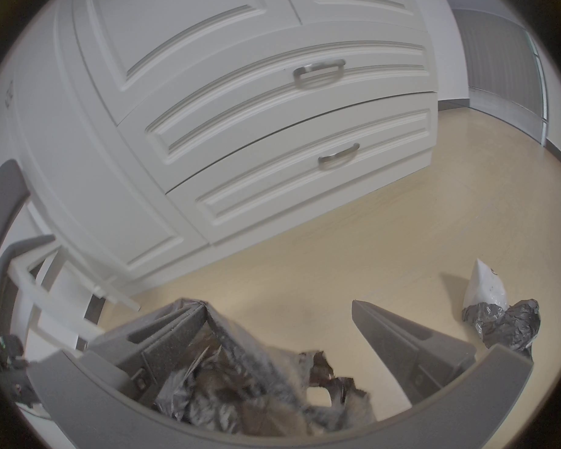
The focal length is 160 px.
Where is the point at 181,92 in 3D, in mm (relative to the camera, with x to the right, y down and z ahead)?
(-172, -233, 196)

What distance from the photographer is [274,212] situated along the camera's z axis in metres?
0.406

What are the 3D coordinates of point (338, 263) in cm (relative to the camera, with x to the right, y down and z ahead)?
(13.1, 8.8, 33.6)

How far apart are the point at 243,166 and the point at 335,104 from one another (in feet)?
0.765

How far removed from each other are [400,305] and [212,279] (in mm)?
474

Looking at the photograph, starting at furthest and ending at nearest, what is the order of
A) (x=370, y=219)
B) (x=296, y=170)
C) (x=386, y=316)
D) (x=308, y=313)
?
(x=370, y=219)
(x=296, y=170)
(x=308, y=313)
(x=386, y=316)

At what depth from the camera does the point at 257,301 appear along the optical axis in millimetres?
343

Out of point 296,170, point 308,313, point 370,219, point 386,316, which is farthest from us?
point 370,219

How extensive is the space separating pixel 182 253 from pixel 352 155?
0.543m

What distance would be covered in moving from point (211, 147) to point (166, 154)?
3.76 inches

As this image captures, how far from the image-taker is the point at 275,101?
24.8 cm

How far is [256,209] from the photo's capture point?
15.24 inches

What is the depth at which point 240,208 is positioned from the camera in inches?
14.96

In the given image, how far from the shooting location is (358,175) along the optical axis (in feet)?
1.282

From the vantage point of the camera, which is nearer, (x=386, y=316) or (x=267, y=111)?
(x=386, y=316)

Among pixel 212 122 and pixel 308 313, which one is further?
pixel 308 313

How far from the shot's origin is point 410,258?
27.4 cm

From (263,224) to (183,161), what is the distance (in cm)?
25.2

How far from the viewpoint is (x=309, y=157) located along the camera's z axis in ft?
1.092

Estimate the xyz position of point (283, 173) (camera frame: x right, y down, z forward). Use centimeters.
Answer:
(0.7, -11.5, 34.5)

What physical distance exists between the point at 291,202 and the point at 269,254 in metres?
0.154

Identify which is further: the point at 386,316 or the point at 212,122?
the point at 212,122

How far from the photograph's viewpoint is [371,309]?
7.5 cm
